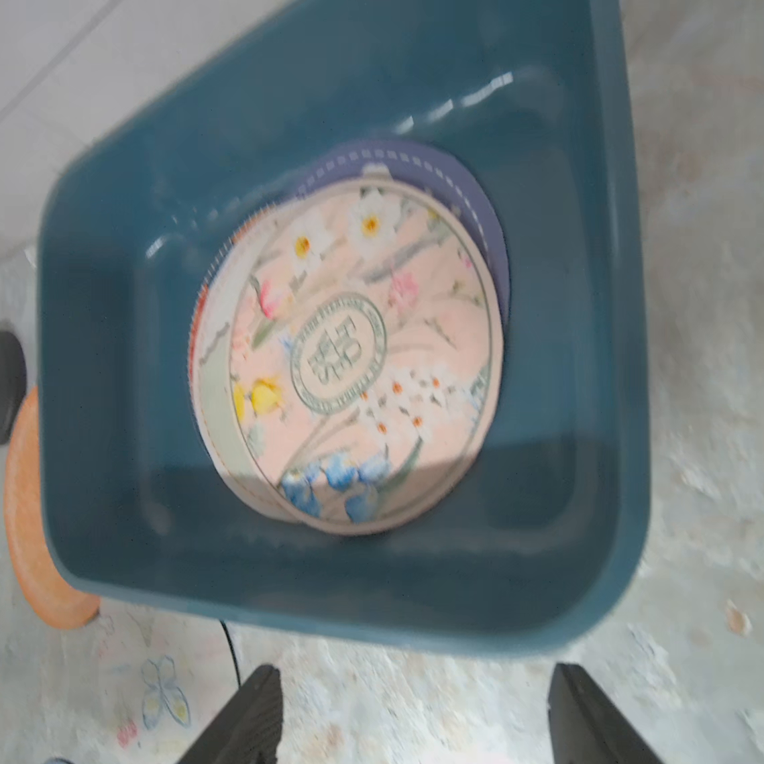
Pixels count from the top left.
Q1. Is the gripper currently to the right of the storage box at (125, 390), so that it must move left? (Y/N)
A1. Y

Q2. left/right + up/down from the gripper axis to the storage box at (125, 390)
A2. left by 22.0cm, down by 4.3cm

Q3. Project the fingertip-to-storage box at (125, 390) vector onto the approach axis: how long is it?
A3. 24.7cm

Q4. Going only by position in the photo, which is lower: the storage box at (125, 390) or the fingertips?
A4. the fingertips

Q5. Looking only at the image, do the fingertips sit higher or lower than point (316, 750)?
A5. higher

